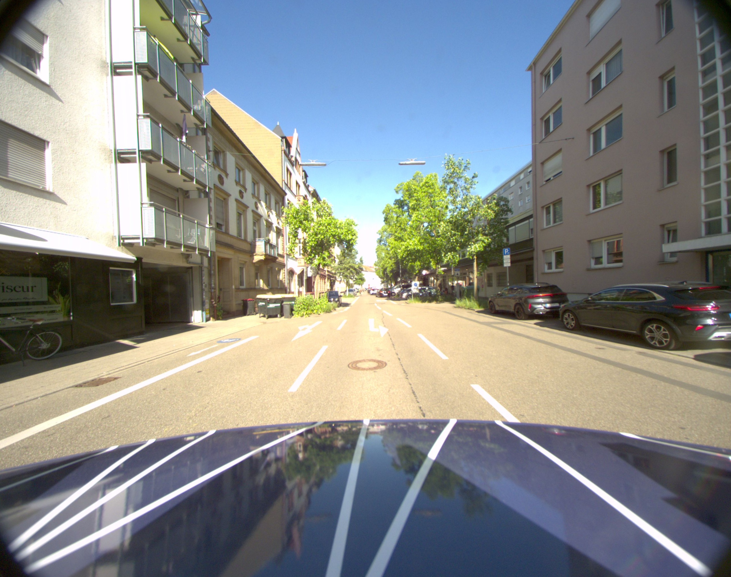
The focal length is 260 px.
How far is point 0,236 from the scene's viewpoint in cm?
536

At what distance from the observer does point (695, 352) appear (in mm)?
5978

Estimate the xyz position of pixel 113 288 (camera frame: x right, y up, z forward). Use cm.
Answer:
(-830, 11, 842)

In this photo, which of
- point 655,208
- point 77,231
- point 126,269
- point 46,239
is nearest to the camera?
point 46,239

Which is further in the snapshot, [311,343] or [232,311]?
[232,311]

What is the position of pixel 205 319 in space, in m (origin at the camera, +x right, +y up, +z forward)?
(-8.00, -1.40, 12.72)

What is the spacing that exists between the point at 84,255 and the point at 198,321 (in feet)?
22.2

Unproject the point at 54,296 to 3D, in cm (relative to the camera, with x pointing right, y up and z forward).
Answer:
(-853, -13, 699)

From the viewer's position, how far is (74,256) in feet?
19.3

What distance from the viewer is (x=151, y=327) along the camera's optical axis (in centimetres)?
1205

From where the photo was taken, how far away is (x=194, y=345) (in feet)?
28.1

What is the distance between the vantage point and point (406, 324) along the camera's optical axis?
11.5 meters

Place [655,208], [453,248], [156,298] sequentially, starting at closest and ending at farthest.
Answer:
[655,208] → [156,298] → [453,248]

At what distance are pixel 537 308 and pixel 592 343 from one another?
11.0 feet

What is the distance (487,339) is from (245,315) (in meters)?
13.7

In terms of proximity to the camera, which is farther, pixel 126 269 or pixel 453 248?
pixel 453 248

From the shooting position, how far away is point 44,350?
608 cm

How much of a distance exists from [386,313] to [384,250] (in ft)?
160

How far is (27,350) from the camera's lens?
5861 mm

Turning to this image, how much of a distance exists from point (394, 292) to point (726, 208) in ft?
122

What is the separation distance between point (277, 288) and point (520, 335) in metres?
19.4

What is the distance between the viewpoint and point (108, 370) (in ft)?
19.6

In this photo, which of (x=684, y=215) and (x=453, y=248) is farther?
(x=453, y=248)
